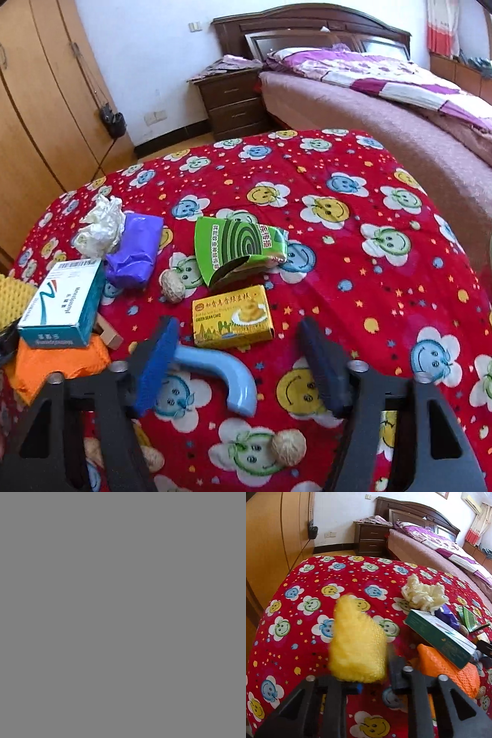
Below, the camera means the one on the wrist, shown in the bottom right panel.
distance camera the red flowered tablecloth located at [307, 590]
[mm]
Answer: Roughly 179 mm
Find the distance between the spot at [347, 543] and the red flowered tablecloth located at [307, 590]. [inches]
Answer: Roughly 69.4 in
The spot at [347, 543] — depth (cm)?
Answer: Roughly 155.8 cm
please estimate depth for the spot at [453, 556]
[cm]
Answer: Roughly 76.2 cm
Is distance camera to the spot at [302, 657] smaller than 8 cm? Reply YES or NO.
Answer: NO
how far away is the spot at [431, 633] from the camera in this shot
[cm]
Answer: Roughly 10.5 cm
